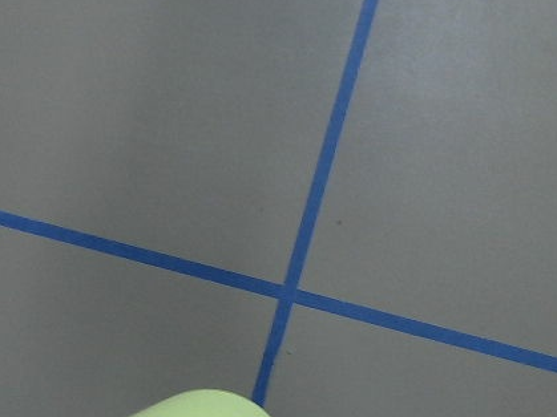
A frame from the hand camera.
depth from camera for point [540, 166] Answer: 422 mm
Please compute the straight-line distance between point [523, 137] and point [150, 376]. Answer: 298 mm
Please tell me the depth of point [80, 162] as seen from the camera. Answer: 416 mm
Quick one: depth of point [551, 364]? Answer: 409 mm
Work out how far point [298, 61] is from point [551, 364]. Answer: 264 mm
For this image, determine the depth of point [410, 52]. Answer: 428 mm
